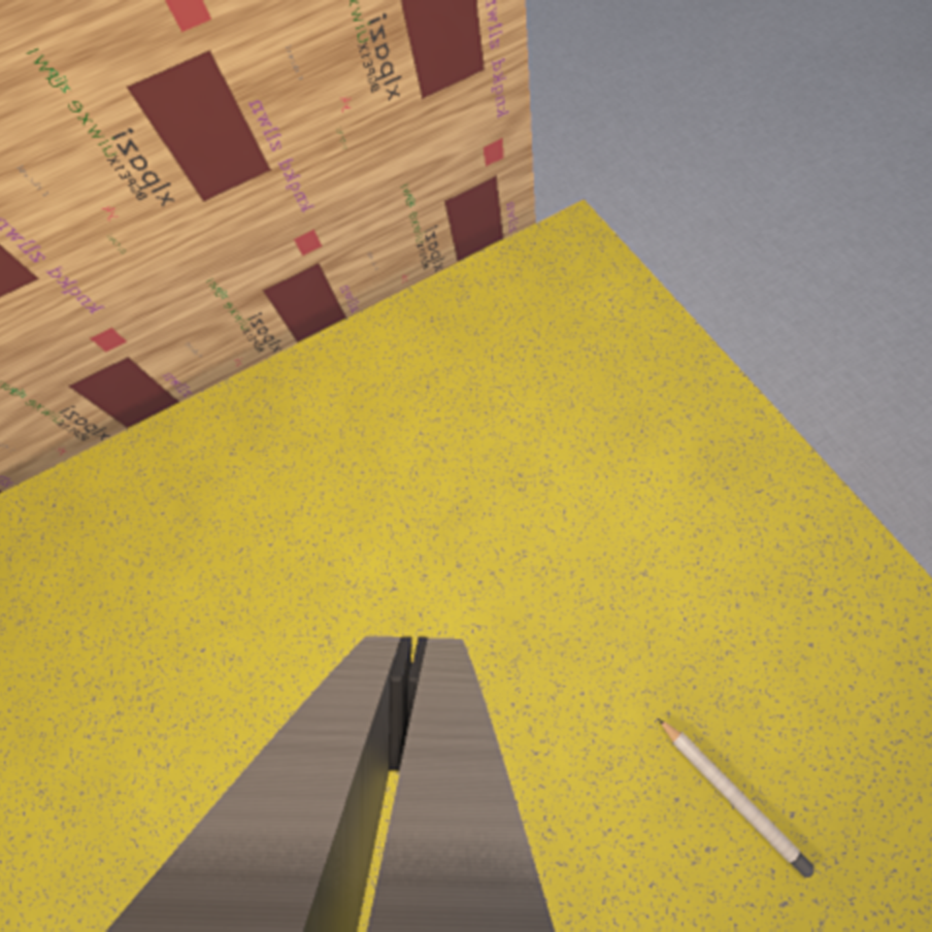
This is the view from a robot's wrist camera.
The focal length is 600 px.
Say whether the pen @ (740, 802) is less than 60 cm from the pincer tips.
yes
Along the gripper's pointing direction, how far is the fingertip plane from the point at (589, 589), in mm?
around 243 mm
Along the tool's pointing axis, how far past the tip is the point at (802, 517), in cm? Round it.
around 25 cm
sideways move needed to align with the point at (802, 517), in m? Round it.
right 0.21 m
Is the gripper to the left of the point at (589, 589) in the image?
yes
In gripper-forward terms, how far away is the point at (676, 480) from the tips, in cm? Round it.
around 28 cm
